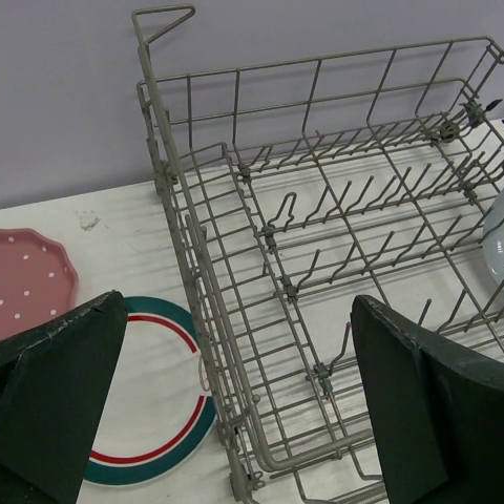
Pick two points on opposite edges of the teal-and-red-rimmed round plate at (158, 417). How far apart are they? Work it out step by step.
Actual size ≈ 18.5 cm
Edge pixels: (141, 481), (182, 308)
Apparent size = √((182 - 141)² + (481 - 308)²) = 178 px
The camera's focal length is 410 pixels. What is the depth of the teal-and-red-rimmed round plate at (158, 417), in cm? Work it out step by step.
Distance = focal length × actual size / apparent size = 410 × 18.5 / 178 = 42.6 cm
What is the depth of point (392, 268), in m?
0.548
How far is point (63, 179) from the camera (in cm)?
55.8
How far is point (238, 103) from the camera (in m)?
0.538
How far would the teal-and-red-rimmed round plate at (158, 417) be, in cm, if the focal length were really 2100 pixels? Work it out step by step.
Distance = focal length × actual size / apparent size = 2100 × 18.5 / 178 = 218.3 cm
